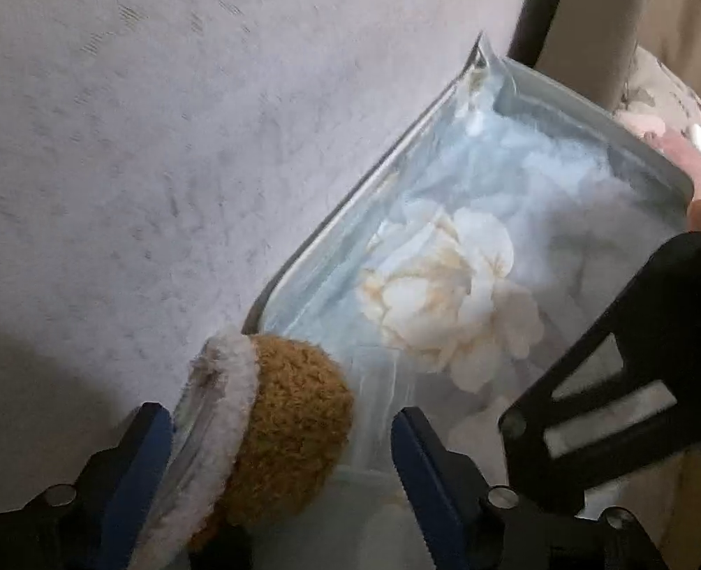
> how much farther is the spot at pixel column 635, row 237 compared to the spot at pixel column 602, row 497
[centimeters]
9.9
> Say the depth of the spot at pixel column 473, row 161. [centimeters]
26.1
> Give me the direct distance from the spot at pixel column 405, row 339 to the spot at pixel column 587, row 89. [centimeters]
43.9
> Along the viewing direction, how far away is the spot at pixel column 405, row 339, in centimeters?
18.1
